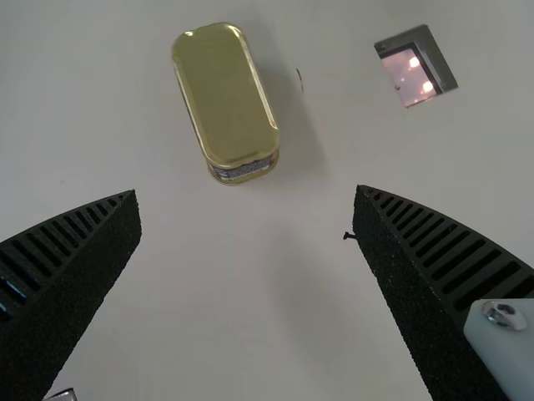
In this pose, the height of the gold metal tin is 5 centimetres.
